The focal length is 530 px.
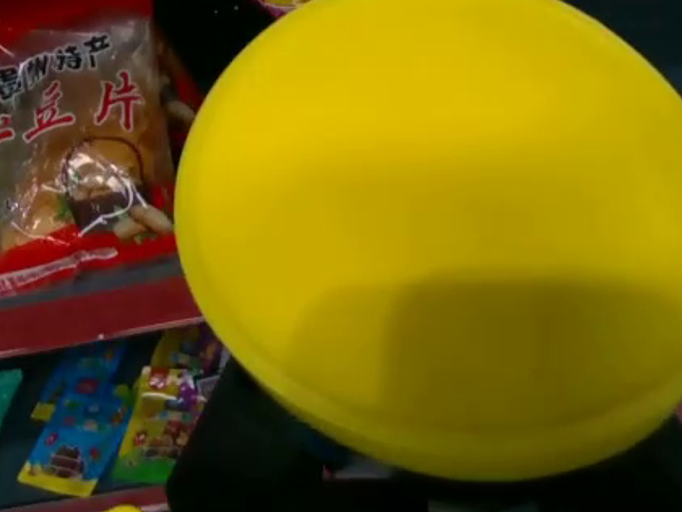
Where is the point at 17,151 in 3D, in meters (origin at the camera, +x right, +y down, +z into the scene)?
(-0.252, -0.081, 0.431)

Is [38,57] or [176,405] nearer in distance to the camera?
[38,57]

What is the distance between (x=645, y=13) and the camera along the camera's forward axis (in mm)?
520

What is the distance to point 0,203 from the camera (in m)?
0.432

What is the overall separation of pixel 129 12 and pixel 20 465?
2.234ft

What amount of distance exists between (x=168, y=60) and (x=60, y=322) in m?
0.254

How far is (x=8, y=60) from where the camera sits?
451 mm

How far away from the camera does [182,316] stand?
1.337ft

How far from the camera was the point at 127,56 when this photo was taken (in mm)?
443

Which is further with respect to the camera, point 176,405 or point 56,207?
point 176,405

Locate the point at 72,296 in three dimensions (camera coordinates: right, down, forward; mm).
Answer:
(-199, 30, 410)

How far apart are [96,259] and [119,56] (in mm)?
167

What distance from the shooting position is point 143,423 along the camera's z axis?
0.787 metres

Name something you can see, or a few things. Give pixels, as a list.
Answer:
- yellow-lidded can (457, 210)

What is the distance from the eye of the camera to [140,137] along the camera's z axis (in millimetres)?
422

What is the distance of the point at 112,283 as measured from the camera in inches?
15.99

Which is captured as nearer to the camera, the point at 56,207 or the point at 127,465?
the point at 56,207

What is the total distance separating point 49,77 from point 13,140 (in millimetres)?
58
